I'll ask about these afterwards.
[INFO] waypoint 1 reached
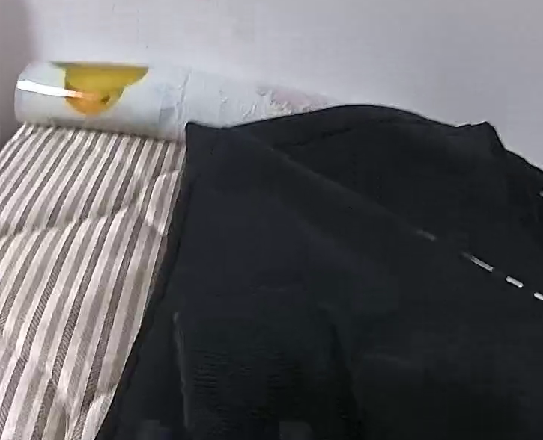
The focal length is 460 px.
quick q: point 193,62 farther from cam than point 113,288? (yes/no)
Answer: yes
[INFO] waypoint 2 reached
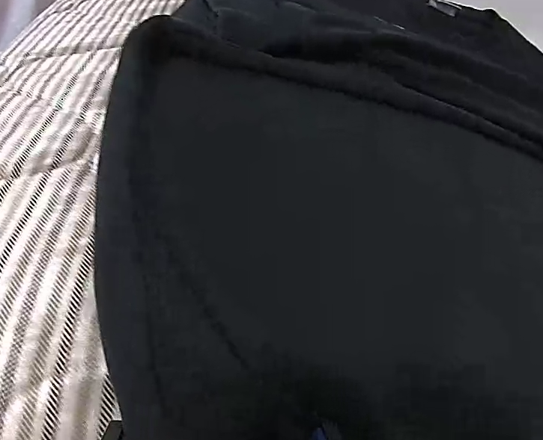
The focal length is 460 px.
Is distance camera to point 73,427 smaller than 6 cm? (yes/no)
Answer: no
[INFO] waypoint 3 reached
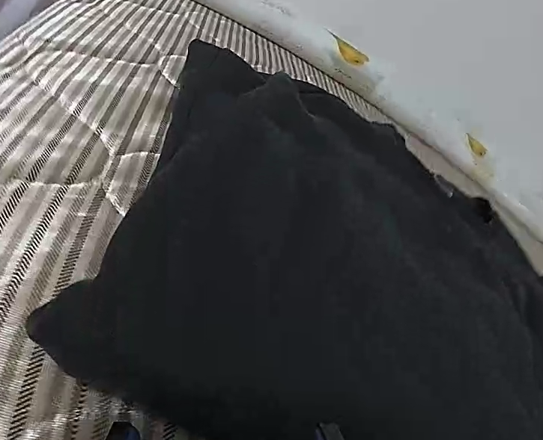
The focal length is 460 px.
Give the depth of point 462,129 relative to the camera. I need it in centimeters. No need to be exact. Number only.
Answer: 65
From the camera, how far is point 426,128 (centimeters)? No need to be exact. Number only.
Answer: 59
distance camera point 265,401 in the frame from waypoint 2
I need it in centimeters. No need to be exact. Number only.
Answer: 12
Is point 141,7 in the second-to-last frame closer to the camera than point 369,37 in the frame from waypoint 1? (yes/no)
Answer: no
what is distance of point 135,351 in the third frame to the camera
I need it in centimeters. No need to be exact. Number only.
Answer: 13
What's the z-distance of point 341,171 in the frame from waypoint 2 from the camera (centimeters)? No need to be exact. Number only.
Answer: 21
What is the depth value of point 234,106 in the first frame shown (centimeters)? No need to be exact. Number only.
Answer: 29
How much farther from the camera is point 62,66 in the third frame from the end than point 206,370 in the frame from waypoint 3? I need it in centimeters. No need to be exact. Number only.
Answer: 15
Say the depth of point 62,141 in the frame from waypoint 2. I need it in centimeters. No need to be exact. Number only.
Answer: 20
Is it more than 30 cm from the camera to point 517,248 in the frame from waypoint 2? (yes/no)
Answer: no
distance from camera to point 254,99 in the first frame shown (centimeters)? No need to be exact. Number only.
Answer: 30
